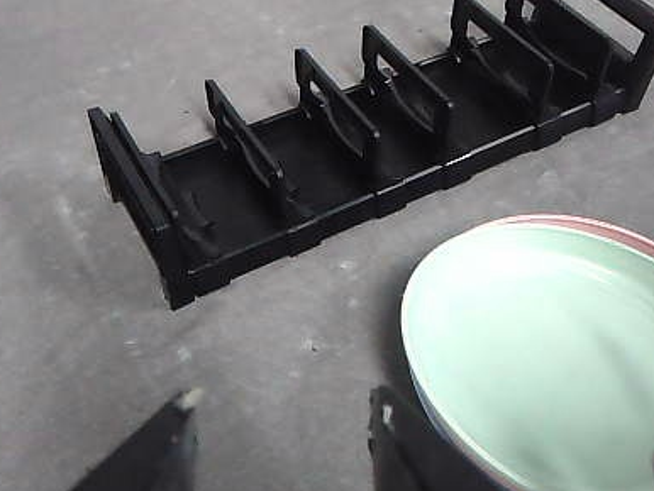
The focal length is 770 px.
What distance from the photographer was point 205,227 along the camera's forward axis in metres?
0.51

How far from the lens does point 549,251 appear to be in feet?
1.66

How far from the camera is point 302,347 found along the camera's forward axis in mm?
471

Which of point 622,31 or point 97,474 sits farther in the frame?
point 622,31

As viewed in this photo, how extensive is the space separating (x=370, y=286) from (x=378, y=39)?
0.604ft

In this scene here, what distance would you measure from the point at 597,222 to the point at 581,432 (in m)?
0.14

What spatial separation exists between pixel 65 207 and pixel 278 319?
179mm

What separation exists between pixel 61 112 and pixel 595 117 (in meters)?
0.41

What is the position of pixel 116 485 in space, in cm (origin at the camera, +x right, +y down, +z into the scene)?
(-2.5, 2.8, 9.0)

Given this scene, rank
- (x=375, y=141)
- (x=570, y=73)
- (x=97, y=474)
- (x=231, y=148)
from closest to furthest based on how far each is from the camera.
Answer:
(x=97, y=474) < (x=375, y=141) < (x=231, y=148) < (x=570, y=73)

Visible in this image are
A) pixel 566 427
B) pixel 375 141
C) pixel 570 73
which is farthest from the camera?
pixel 570 73

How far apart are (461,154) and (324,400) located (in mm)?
209

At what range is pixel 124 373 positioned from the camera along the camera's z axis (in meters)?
0.46

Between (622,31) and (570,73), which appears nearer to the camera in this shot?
(570,73)

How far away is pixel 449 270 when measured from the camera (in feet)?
1.60

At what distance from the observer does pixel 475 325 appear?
1.575ft

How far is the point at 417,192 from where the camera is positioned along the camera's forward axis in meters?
0.55

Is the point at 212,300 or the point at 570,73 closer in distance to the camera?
the point at 212,300

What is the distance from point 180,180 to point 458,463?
18.41 inches

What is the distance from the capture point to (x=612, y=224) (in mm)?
544

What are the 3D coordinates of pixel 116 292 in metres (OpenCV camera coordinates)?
(-0.136, 0.030, 0.492)

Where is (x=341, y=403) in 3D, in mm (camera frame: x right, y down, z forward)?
(8, 92, 449)

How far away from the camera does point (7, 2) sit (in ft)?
2.25
